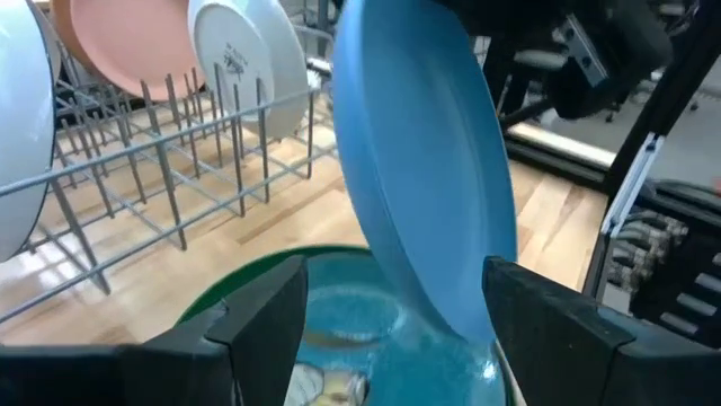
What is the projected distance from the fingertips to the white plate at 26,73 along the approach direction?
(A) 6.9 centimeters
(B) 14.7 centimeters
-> B
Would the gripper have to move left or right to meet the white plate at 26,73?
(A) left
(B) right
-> A
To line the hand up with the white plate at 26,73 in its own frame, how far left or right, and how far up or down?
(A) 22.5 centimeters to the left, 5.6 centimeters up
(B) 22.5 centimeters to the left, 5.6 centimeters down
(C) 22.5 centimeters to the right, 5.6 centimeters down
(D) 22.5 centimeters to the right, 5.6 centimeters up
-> A
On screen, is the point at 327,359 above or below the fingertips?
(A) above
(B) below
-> B
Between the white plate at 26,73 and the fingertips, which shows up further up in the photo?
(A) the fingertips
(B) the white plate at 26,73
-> B
